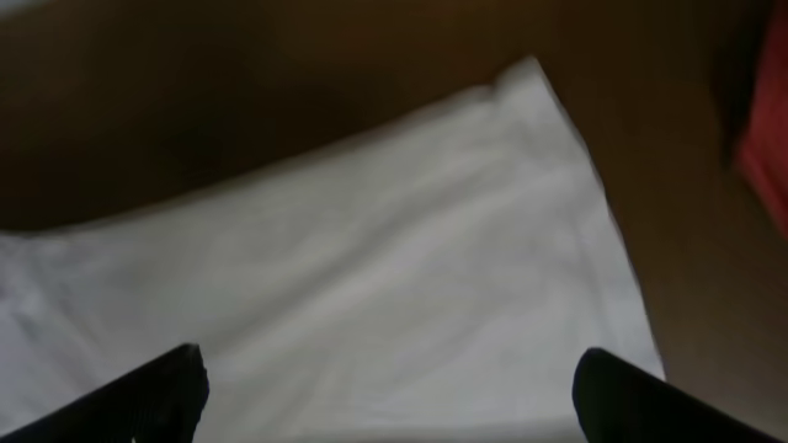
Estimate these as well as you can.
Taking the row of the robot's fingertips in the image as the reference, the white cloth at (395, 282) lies above it.
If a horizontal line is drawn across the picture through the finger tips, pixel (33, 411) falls below it.
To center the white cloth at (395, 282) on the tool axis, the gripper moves 0.3 cm to the right and 7.4 cm down.
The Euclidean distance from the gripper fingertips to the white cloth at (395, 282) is 16.7 cm.
